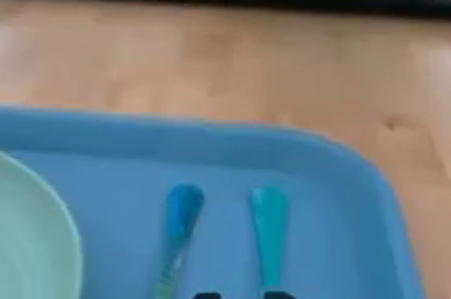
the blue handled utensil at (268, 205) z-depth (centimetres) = 35.4
